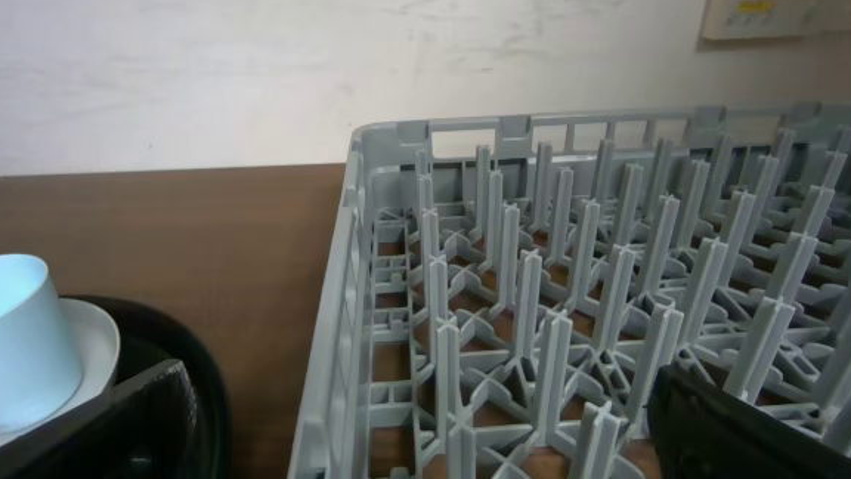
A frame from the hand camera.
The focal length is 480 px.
Find the left/right offset of the blue cup relative to the tips of the gripper. Use centimeters. Round it. -> Left by 22 centimetres
If the hand keeps moving straight where it points, how far until the fingertips are level with the blue cup? Use centimeters. Round it. -> About 13 centimetres
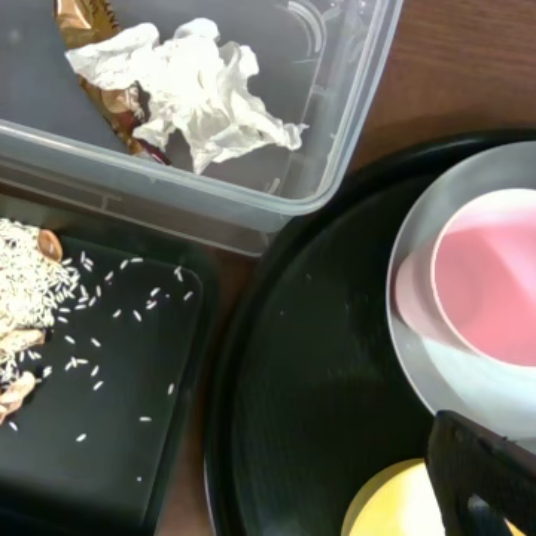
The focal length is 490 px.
Find the left/right offset of the cup at (509, 285) relative to the tips of the gripper. Use centimeters. Round it. -> Right by 17 centimetres
If the hand keeps moving straight where it points, how far until the fingertips are level with the black rectangular tray at (52, 484)? Use centimeters. Round it. -> About 13 centimetres
